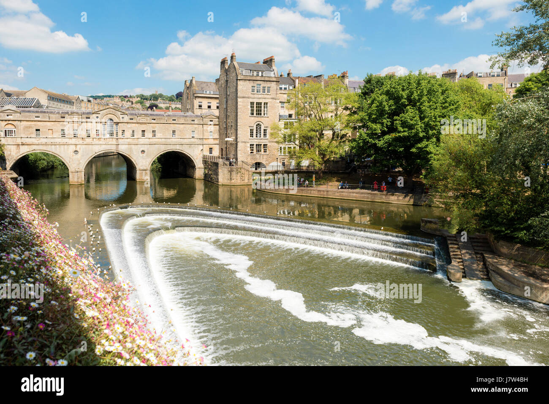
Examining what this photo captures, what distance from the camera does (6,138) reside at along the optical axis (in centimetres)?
4581

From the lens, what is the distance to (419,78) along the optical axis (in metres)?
41.7

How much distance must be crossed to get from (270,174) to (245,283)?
41.2 m

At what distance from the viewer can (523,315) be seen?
15.4 meters

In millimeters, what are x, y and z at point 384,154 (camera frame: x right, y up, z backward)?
(12213, 5278, -42500)

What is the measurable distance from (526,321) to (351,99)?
123 ft

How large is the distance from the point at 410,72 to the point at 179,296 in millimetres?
38101

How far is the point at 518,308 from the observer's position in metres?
16.0

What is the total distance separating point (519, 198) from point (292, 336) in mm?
14540

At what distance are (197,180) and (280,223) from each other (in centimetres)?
3195

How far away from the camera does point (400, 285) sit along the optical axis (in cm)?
1792

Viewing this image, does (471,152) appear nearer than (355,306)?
No

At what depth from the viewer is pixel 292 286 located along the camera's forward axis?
57.8 feet

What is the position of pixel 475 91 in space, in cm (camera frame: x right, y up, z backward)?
(2689, 1476, -5147)

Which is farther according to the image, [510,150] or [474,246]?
[474,246]

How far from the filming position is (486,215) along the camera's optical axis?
2155 centimetres

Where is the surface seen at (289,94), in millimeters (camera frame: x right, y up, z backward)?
(1987, 14274, -50938)

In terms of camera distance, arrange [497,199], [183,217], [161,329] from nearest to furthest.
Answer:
[161,329], [497,199], [183,217]

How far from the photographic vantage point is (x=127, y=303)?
11312 millimetres

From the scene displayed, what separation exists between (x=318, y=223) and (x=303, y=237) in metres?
3.89

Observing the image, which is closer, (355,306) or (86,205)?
(355,306)

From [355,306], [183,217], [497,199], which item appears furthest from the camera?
[183,217]

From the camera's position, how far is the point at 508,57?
17.8m
